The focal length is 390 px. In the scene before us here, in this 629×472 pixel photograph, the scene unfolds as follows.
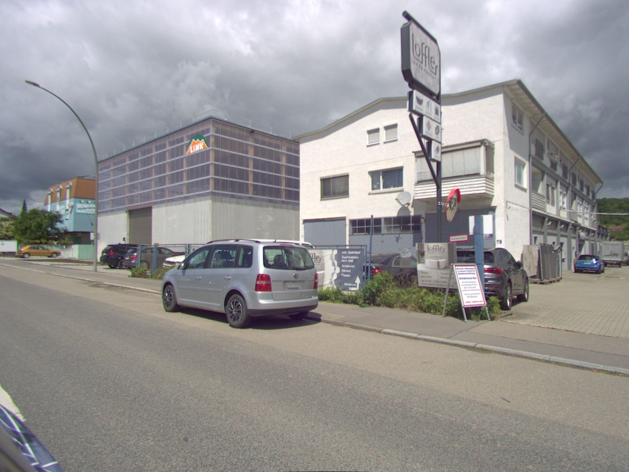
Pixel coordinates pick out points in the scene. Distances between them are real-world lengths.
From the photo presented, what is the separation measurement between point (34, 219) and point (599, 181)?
74876 mm

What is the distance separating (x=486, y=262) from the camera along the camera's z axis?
26.9ft

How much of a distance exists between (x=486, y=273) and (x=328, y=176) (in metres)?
19.2

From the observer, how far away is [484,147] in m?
18.5

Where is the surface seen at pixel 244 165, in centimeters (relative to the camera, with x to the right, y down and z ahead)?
(-782, -763, 4432)

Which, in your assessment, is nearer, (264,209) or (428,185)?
(428,185)

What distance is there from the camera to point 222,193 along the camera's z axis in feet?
113

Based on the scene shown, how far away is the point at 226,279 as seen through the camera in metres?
7.60

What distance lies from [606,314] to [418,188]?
481 inches

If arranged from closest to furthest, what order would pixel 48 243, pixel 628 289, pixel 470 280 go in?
pixel 470 280
pixel 628 289
pixel 48 243

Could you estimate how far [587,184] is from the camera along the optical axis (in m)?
40.8

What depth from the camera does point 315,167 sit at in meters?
27.4

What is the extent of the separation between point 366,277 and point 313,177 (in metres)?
18.1

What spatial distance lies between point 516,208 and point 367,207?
27.5 ft

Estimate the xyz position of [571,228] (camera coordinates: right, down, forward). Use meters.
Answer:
(21.95, -0.62, 32.61)

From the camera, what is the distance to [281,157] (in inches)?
1576

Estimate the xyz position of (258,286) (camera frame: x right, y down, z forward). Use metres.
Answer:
(-1.01, 0.88, 7.09)

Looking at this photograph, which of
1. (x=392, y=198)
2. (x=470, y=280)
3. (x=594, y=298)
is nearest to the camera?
(x=470, y=280)

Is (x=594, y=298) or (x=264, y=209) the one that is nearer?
(x=594, y=298)

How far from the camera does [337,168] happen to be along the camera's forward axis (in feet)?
85.3

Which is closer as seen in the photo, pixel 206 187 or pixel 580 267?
pixel 580 267

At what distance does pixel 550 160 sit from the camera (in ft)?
89.0

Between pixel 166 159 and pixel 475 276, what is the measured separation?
3699cm
